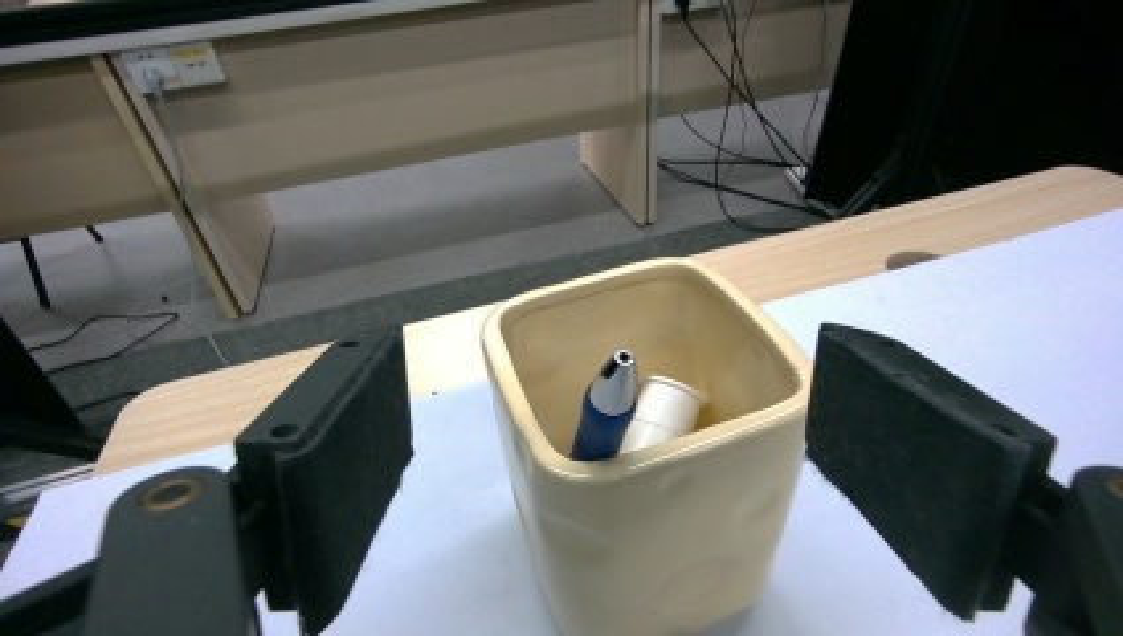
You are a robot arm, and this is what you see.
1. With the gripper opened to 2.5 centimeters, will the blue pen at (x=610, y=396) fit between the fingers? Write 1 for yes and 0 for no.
1
